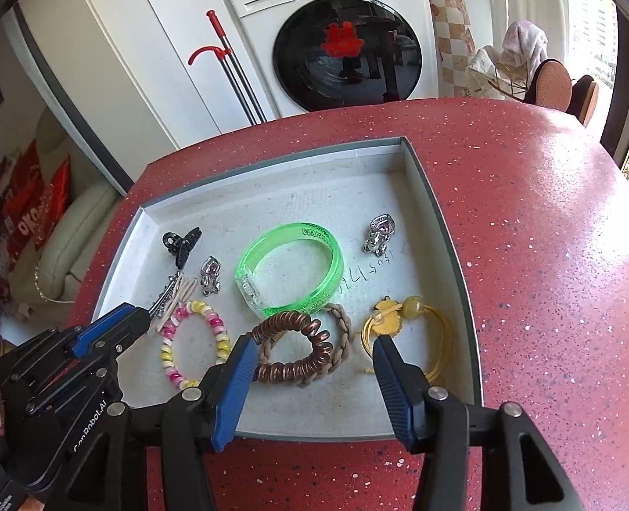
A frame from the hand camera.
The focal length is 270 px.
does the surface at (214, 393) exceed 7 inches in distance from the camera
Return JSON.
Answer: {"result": false}
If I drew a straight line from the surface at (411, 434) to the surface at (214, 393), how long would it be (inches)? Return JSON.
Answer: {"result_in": 2.5}
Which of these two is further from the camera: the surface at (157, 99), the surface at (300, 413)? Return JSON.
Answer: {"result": "surface at (157, 99)"}
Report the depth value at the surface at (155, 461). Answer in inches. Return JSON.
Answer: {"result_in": 5.2}
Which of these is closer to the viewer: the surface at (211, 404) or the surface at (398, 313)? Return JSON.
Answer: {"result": "surface at (211, 404)"}
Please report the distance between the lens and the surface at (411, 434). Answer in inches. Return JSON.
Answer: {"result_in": 2.4}
